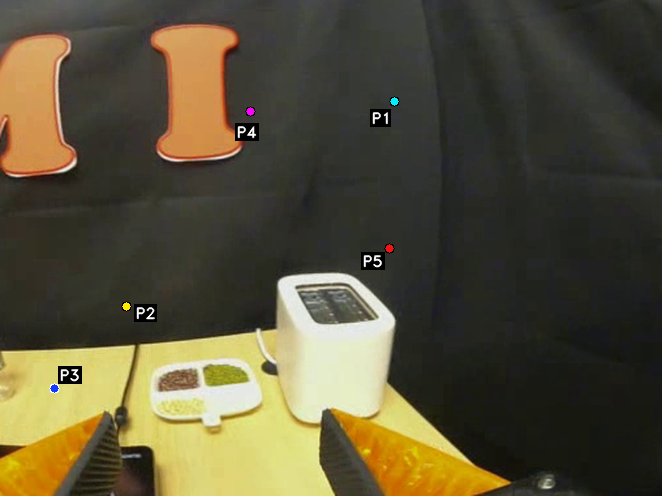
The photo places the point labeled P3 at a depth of 0.54 meters.
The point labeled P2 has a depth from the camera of 0.78 meters.
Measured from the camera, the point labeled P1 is 0.92 meters away.
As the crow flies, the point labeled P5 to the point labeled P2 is 0.61 meters.
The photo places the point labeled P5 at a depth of 1.00 meters.
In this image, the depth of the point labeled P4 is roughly 0.80 meters.
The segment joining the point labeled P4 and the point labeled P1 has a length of 0.34 meters.
